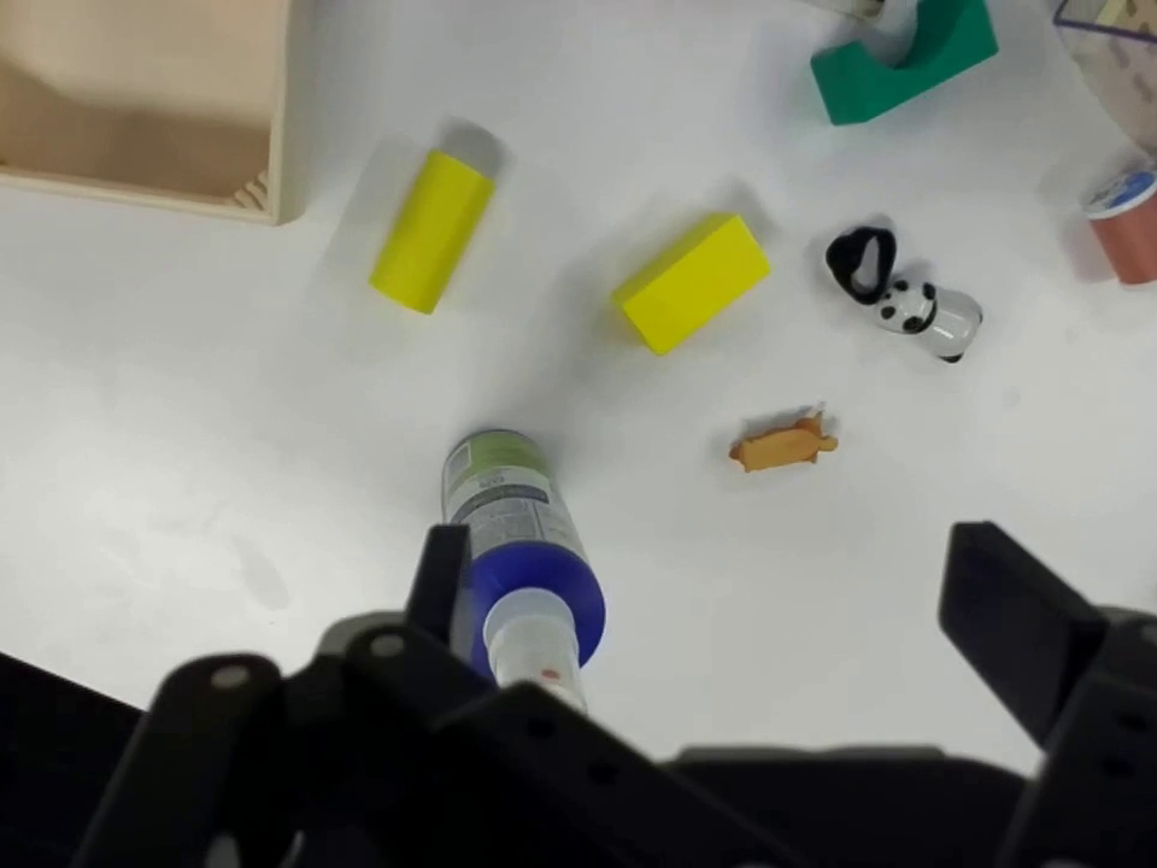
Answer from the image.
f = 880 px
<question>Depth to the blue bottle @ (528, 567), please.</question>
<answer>The distance from the camera to the blue bottle @ (528, 567) is 259 mm.</answer>
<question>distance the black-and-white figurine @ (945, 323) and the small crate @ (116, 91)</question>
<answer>Measured point to point, the black-and-white figurine @ (945, 323) and the small crate @ (116, 91) are 357 mm apart.</answer>
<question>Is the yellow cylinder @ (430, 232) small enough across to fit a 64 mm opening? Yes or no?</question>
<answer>Yes</answer>
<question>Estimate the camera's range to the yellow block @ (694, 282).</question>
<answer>The camera is separated from the yellow block @ (694, 282) by 358 mm.</answer>
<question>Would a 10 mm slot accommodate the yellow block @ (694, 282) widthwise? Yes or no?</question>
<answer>No</answer>
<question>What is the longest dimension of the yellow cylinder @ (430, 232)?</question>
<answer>In real life, the yellow cylinder @ (430, 232) is about 59 mm long.</answer>
